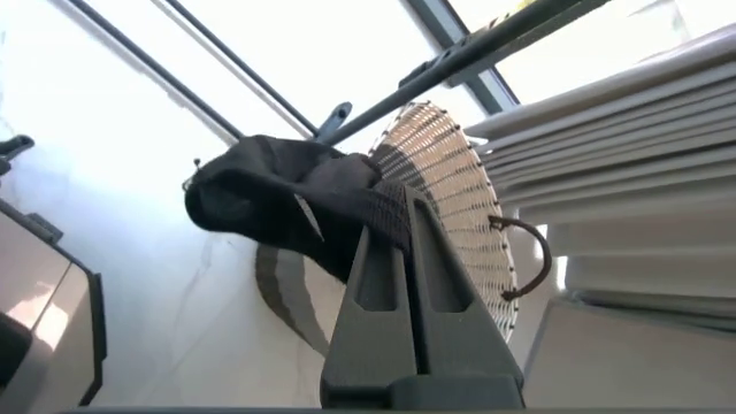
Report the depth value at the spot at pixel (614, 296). 119.0 centimetres
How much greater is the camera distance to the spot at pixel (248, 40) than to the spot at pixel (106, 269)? 14.9 centimetres
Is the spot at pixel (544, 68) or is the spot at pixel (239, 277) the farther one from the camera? The spot at pixel (544, 68)
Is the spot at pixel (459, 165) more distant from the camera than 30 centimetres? Yes
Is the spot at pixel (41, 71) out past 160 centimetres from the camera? No
